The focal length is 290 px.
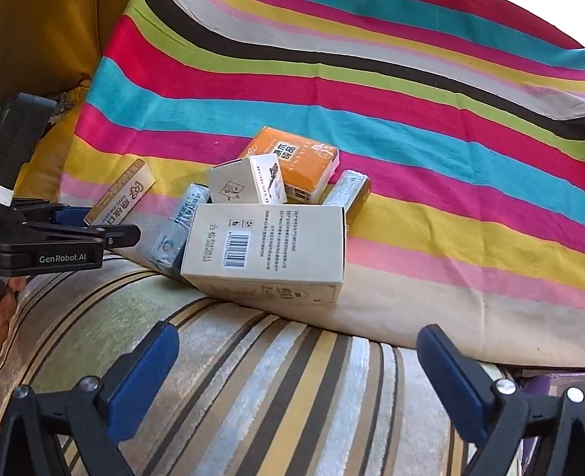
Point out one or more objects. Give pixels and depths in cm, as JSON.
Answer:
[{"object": "barcode box", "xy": [269, 248], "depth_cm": 16.3}, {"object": "striped sofa seat", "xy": [248, 417], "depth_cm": 10.9}, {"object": "cloth", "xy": [435, 113], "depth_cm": 28.9}, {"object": "silver-grey box", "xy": [348, 187], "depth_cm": 20.7}]

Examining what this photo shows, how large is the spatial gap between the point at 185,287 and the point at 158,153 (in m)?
0.16

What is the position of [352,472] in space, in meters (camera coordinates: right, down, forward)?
(0.024, 0.097, 0.088)

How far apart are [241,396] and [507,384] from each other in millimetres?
110

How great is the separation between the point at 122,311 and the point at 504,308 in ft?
0.91

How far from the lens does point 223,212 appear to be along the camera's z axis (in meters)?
0.18

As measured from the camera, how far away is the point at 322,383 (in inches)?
5.13

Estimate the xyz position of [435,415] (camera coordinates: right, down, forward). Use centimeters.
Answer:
(7.2, 9.0, 11.3)

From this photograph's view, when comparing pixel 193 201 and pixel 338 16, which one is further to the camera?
pixel 338 16

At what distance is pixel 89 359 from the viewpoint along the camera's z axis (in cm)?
12.1

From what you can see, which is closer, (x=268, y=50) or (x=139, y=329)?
(x=139, y=329)

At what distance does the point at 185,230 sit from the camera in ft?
0.64

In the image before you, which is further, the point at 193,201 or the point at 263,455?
the point at 193,201

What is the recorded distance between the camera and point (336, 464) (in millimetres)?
92

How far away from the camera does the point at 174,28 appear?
12.77 inches

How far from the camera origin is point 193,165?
267 mm

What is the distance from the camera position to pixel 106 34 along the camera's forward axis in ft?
1.02

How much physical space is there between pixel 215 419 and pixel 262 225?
110 millimetres
